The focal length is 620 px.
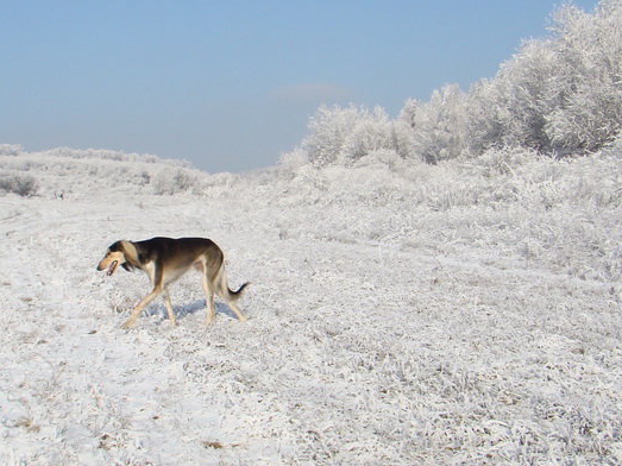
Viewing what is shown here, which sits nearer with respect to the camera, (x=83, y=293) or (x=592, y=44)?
(x=83, y=293)

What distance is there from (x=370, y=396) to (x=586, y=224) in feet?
30.4

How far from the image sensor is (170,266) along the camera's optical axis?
7787 mm

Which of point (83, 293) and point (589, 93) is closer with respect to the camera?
point (83, 293)

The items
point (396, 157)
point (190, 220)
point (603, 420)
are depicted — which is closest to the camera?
point (603, 420)

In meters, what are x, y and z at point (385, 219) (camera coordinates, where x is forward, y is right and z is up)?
(17.17, 1.98, 0.34)

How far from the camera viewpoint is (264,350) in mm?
6875

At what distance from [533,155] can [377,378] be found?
1972 cm

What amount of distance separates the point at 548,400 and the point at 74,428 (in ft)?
13.0

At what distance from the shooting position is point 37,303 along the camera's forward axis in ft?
30.4

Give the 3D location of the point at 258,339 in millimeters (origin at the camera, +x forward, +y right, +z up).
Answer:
(7319, -642, -1280)

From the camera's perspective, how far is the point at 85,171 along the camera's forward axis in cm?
5490

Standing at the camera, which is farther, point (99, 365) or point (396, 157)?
point (396, 157)

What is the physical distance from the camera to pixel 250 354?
676cm

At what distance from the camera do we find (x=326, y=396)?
552 centimetres

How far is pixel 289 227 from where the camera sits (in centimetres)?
1867

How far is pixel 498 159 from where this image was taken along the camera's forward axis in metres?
25.5

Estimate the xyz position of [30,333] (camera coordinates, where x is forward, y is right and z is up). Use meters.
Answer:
(7.65, -3.62, -1.30)

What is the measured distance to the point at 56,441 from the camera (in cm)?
469

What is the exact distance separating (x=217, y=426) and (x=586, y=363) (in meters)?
3.63

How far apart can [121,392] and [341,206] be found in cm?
1659

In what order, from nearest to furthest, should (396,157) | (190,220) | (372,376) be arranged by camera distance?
1. (372,376)
2. (190,220)
3. (396,157)

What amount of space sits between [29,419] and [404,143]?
120ft
